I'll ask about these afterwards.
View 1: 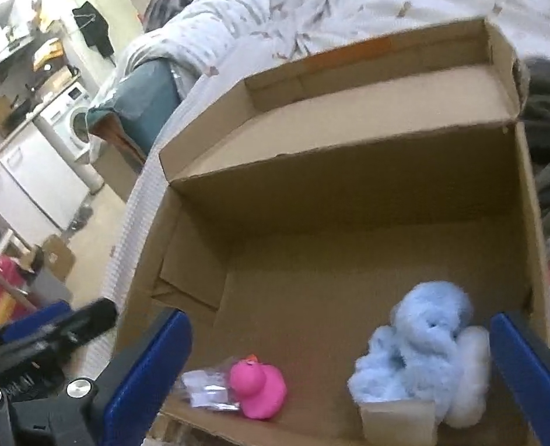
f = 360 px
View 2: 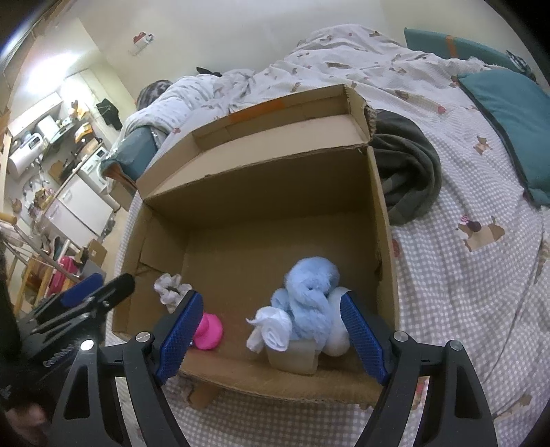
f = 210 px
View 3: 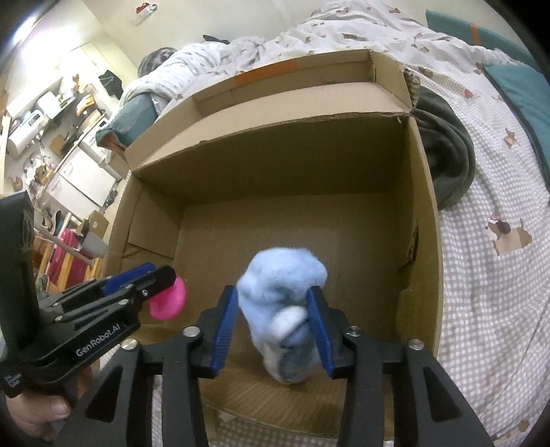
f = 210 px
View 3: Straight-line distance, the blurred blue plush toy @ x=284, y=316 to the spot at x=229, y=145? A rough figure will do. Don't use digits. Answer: one hundred thirty-two millimetres
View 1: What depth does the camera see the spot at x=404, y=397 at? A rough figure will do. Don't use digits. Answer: one hundred seventy-eight millimetres
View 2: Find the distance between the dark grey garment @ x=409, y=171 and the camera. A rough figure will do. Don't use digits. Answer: two hundred fifteen millimetres
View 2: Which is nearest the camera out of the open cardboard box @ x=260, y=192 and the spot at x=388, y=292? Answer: the spot at x=388, y=292
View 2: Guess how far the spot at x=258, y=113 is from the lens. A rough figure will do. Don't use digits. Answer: three hundred eight millimetres
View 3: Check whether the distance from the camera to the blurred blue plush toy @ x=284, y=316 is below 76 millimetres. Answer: no
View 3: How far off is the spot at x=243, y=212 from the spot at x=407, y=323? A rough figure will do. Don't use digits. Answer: two hundred four millimetres
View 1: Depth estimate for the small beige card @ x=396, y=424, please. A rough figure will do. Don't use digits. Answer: one hundred sixty-nine millimetres
